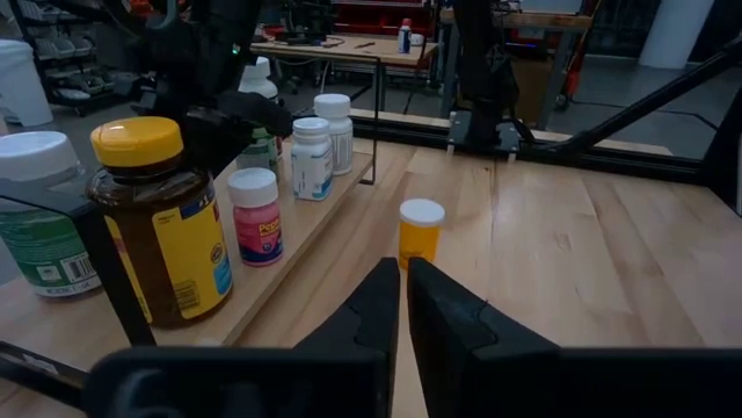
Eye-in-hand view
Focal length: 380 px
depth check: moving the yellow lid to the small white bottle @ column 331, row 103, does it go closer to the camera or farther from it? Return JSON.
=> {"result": "farther"}
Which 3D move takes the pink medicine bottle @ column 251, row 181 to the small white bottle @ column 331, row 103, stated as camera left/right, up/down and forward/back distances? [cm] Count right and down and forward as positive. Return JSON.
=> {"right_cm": 4.6, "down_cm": -10.3, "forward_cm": 14.6}
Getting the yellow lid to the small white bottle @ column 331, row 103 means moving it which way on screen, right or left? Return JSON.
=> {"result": "right"}
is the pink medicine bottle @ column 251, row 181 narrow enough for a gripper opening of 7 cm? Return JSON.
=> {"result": true}
